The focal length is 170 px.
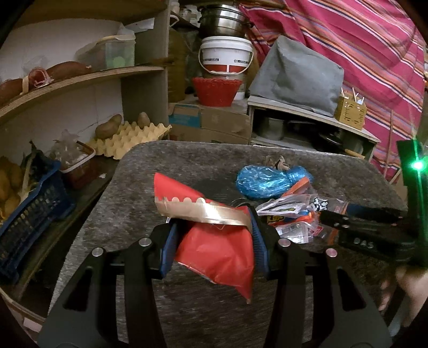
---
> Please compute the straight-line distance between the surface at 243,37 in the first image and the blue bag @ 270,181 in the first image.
36.5 inches
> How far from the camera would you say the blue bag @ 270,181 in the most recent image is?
9.5 inches
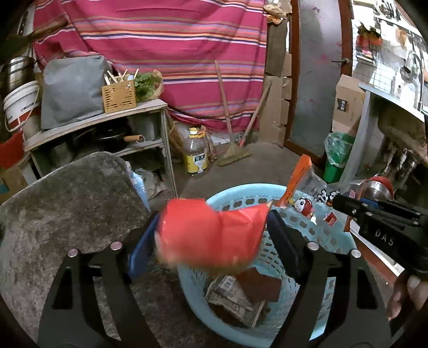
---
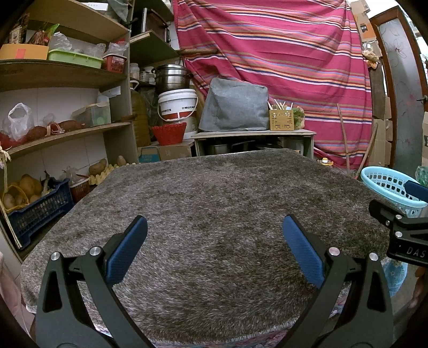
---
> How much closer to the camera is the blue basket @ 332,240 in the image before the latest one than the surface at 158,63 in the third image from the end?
12.7 inches
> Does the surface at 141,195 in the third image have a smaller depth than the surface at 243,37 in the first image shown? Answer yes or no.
yes
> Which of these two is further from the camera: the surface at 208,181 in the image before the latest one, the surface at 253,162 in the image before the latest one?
the surface at 253,162 in the image before the latest one
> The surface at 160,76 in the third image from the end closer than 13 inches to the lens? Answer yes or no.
no
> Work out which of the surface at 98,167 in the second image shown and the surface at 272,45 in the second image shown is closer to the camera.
the surface at 98,167 in the second image shown
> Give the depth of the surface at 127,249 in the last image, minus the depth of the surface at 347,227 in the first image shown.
-1.7 inches
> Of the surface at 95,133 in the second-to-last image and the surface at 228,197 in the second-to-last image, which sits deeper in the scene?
the surface at 95,133 in the second-to-last image
